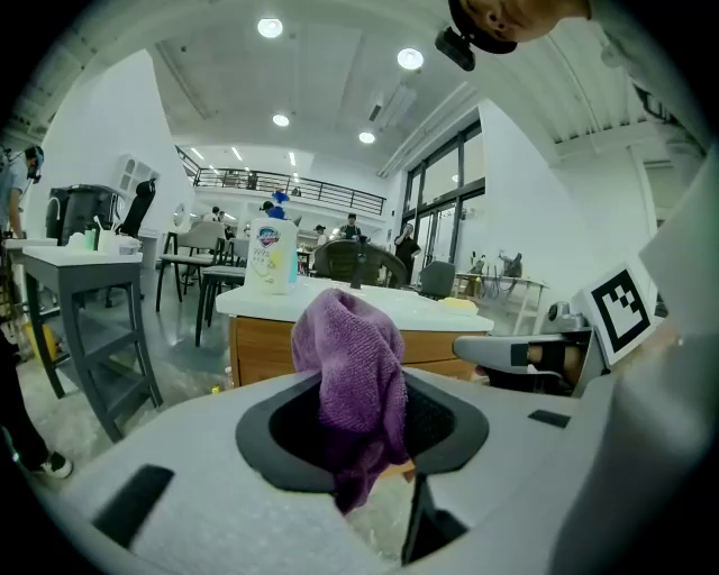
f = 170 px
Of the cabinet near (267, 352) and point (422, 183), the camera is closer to the cabinet near (267, 352).
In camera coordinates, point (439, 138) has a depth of 10.7 feet.
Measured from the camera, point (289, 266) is 1.0 feet away.
